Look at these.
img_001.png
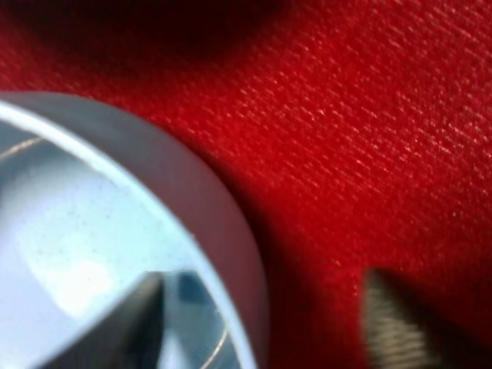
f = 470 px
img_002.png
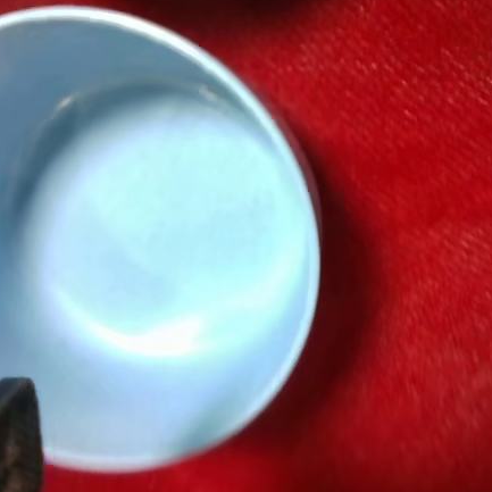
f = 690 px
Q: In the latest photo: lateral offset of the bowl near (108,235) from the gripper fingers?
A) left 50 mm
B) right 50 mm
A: A
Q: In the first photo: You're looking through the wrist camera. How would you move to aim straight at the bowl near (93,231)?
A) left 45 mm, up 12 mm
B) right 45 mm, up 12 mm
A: A
